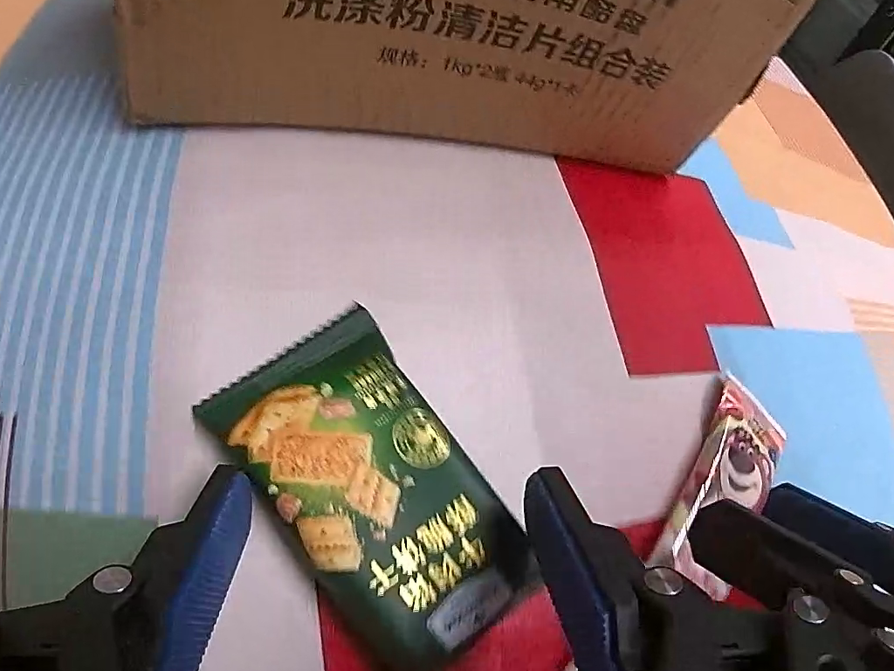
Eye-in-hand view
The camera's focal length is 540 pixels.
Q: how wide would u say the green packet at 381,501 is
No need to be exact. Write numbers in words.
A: forty-four millimetres
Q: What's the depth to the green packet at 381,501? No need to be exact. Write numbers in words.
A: one hundred fourteen millimetres
